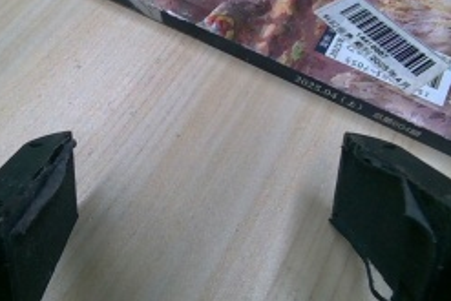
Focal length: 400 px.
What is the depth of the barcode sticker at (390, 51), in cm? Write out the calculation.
Real size ≈ 4.0 cm
Edges: (327, 4), (429, 80)
Size in pixels = √((429 - 327)² + (80 - 4)²) = 127 px
Distance from the camera = focal length · real size / size in pixels = 400 · 4.0 / 127 = 12.6 cm
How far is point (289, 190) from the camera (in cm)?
10.8
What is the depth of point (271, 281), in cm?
9.6
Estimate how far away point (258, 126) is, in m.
0.118
